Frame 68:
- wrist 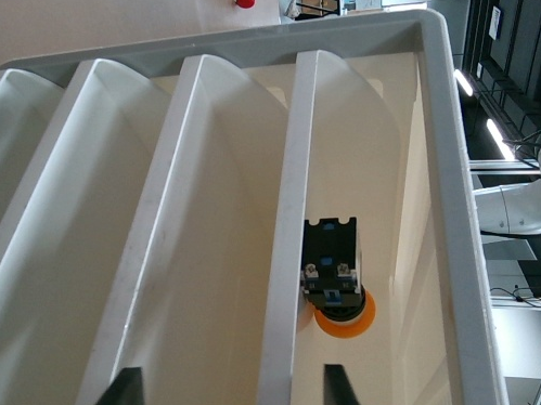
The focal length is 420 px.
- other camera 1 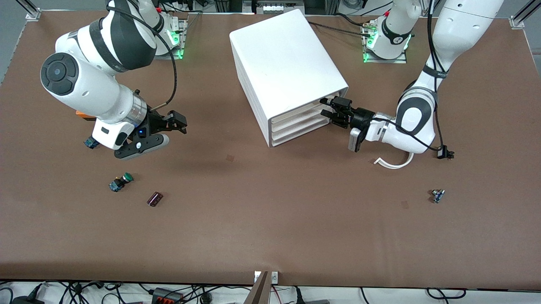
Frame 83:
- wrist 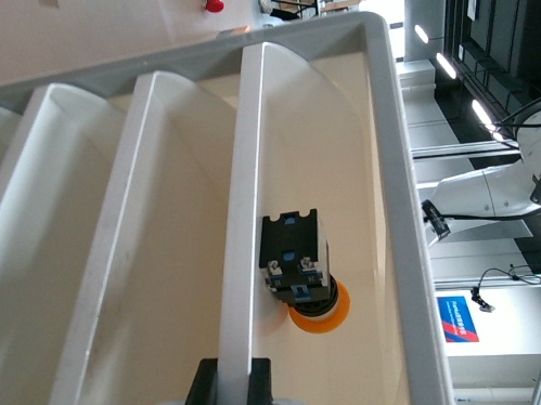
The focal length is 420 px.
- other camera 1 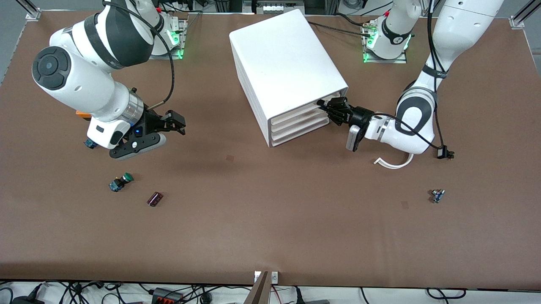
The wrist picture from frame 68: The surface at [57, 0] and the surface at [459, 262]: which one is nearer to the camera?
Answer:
the surface at [459, 262]
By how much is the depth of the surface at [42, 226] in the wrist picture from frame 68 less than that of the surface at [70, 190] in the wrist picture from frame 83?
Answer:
0.052 metres
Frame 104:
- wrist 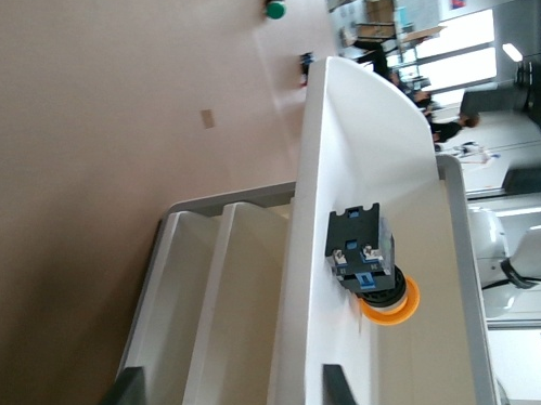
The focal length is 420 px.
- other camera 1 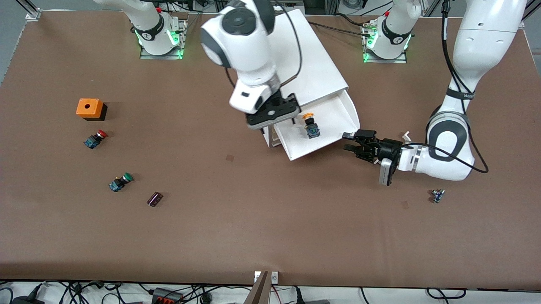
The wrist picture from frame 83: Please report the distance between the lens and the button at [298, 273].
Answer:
approx. 0.196 metres
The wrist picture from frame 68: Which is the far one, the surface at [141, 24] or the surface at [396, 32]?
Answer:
the surface at [141, 24]
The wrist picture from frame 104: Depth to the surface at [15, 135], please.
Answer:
approx. 0.296 metres
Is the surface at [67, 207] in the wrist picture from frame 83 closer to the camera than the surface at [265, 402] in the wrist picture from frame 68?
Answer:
nope
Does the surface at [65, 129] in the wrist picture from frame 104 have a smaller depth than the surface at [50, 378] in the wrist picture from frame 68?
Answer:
nope
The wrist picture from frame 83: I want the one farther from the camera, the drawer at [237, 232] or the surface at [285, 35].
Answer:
the surface at [285, 35]
